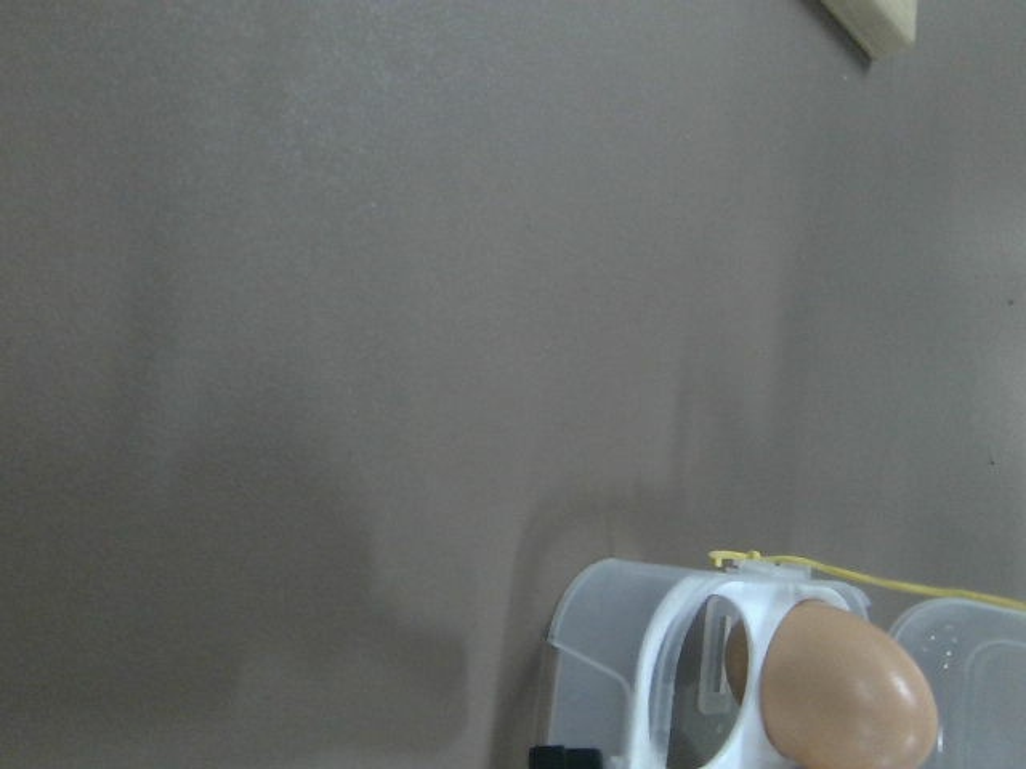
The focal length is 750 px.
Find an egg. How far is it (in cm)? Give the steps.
Pixel: (845, 697)
Opposite edges: (759, 684), (927, 684)
Span in the image = 927 - 759 = 168 px
True span ≈ 4.1 cm
Distance = focal length · true span / span in the image = 750 · 4.1 / 168 = 18.3 cm
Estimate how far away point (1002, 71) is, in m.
0.427
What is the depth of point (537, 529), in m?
0.187
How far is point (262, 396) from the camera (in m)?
0.141
